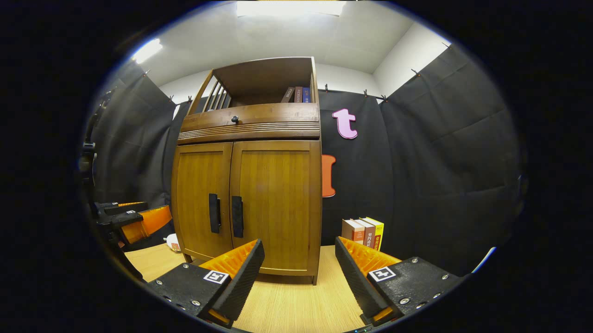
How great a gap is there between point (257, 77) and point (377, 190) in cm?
118.8

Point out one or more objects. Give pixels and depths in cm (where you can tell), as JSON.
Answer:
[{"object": "light wooden table", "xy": [287, 300]}, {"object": "cabinet", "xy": [250, 194], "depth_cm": 44.3}]

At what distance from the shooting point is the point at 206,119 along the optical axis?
19.11 inches

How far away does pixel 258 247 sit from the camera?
0.134m

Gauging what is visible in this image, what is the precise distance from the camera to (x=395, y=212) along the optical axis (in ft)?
2.921

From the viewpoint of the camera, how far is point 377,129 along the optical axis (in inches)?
40.84

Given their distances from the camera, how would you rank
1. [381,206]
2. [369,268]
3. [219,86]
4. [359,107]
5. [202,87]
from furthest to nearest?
[359,107]
[381,206]
[219,86]
[202,87]
[369,268]

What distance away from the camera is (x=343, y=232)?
2.040ft

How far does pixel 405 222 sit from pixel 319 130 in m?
0.954

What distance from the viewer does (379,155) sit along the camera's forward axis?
3.273 ft

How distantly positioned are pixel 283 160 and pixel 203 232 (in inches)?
17.01

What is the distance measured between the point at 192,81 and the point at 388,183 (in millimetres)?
2865

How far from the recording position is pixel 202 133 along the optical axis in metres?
0.473

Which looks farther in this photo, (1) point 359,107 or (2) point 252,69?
(1) point 359,107

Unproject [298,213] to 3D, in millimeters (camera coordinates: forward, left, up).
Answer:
(430, -3, -149)

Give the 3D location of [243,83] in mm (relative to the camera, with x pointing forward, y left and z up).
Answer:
(772, 357, 651)

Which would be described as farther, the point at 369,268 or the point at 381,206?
the point at 381,206

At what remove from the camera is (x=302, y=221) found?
426 mm
